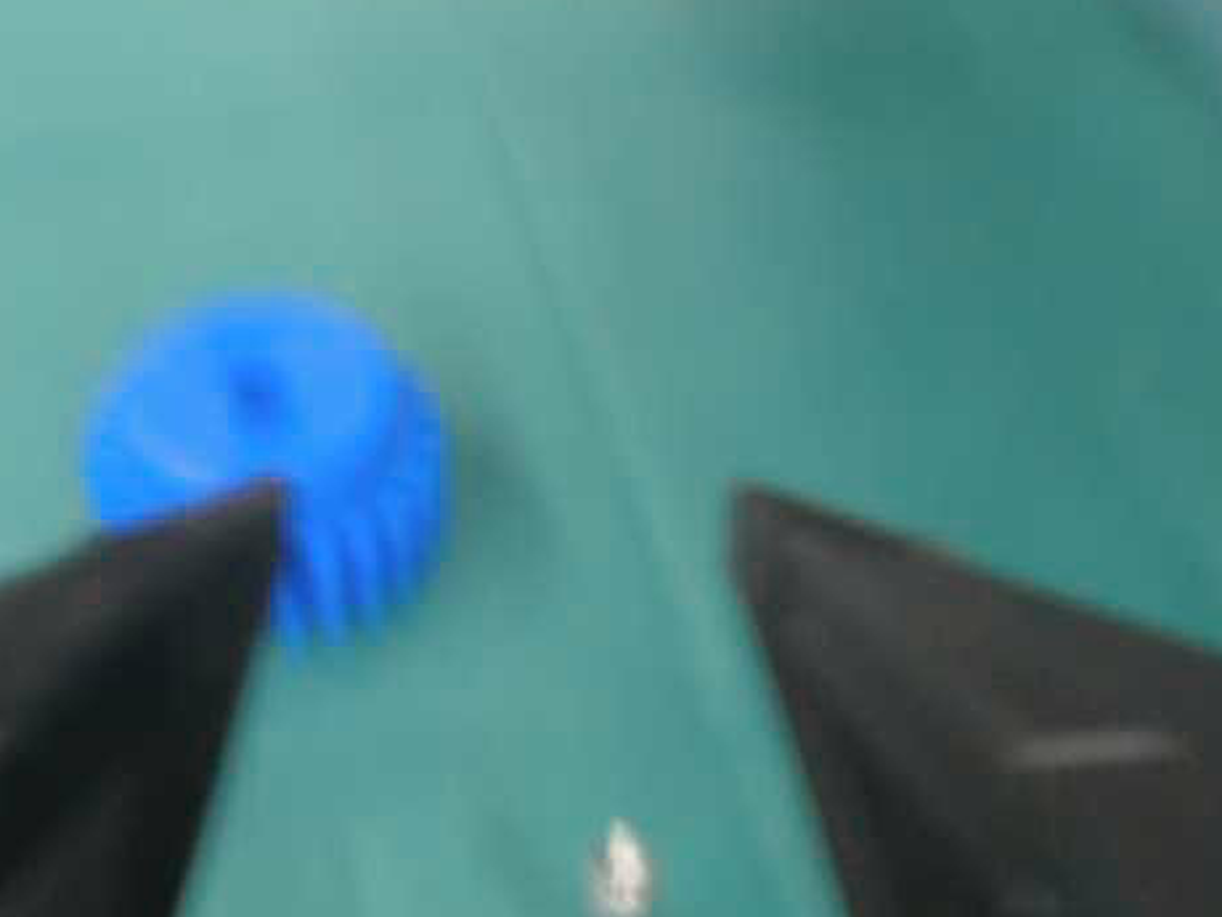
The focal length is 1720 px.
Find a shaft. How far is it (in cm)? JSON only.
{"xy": [618, 873], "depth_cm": 31.4}
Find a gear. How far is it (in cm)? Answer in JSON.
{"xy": [266, 449], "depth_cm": 35.6}
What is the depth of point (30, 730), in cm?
9.6
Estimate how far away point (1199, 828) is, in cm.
8.7
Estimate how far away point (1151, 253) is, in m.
0.465
